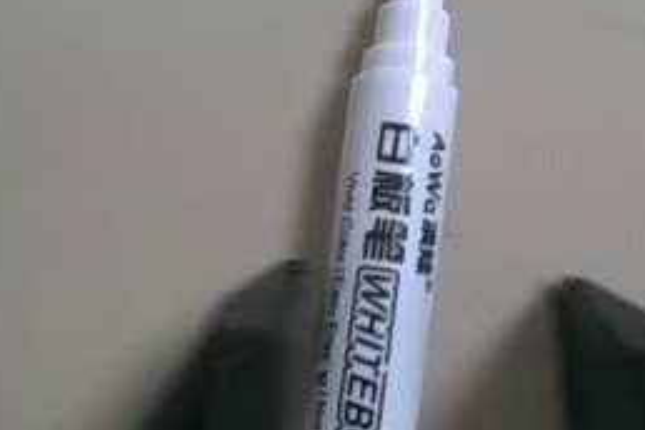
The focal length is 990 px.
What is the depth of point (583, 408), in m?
0.10
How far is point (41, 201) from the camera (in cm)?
13.7
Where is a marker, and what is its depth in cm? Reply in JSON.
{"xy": [383, 326], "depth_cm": 12.0}
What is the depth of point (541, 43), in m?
0.13
